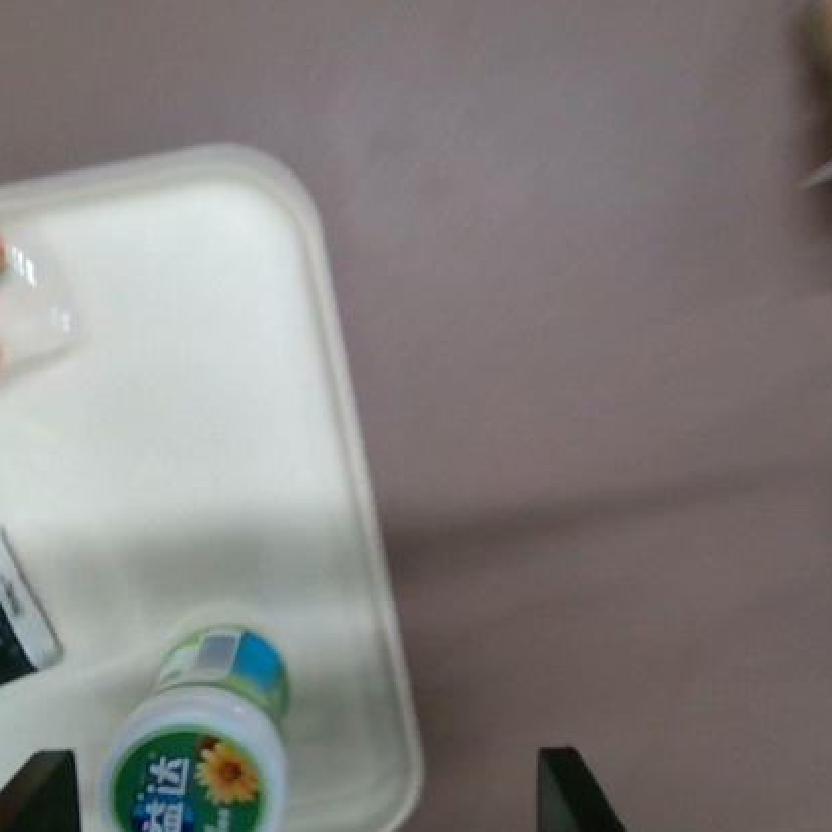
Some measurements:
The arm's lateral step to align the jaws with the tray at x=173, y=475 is 6.2 centimeters left.
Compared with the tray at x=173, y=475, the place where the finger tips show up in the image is lower.
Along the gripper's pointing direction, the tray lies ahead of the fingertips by 14.3 centimeters.
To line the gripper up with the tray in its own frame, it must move 4.0 centimeters up.
